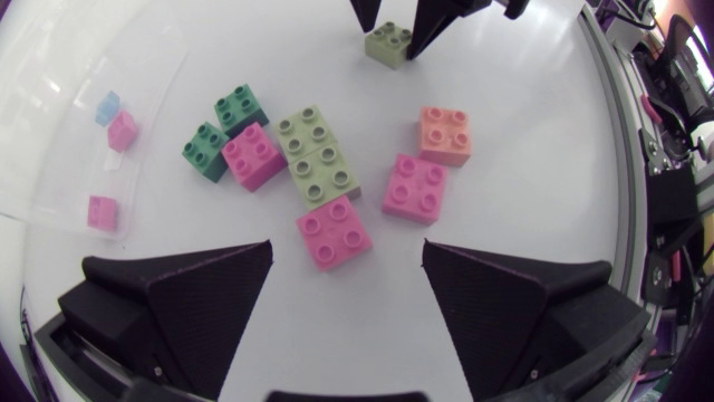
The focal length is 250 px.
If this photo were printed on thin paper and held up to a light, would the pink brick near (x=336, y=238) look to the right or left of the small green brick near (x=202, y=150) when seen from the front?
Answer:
right
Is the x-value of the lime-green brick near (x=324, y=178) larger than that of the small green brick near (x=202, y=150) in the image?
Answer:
yes
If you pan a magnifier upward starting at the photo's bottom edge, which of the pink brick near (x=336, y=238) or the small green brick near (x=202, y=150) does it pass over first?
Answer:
the pink brick
